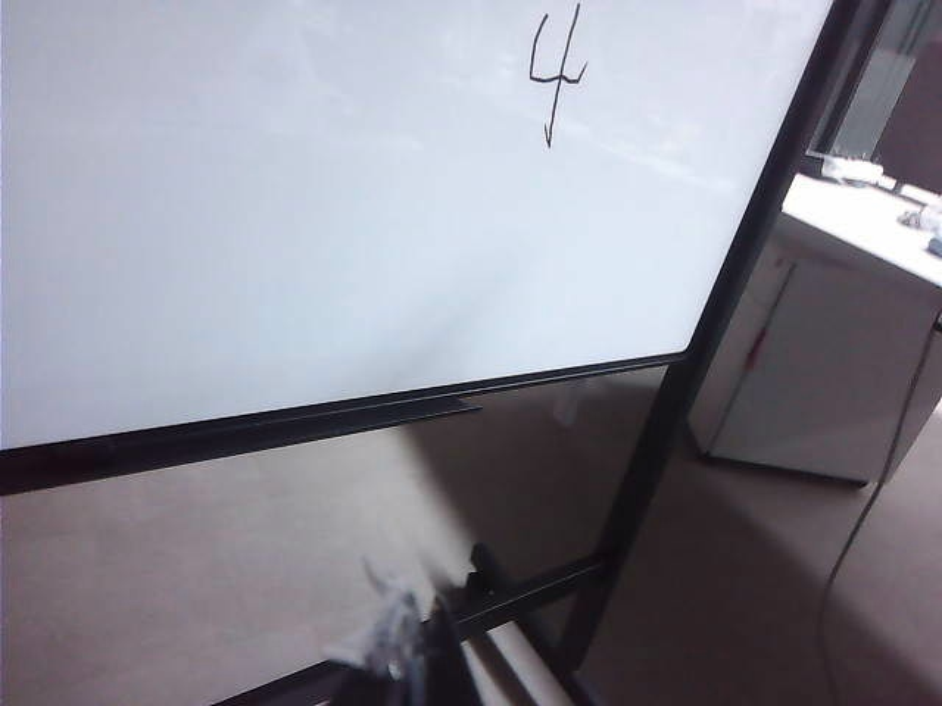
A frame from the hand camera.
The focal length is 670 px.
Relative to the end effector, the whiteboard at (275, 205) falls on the left.
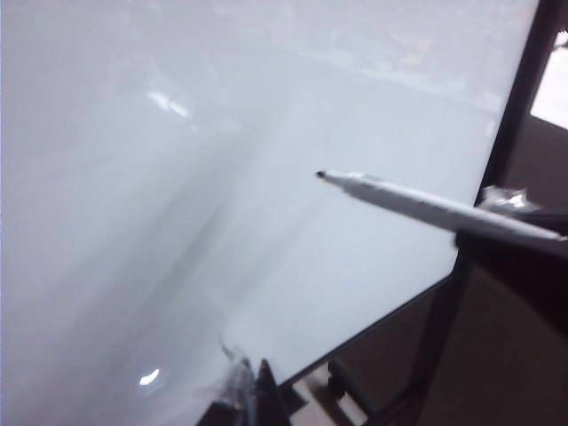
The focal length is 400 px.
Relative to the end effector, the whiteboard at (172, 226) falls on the left.
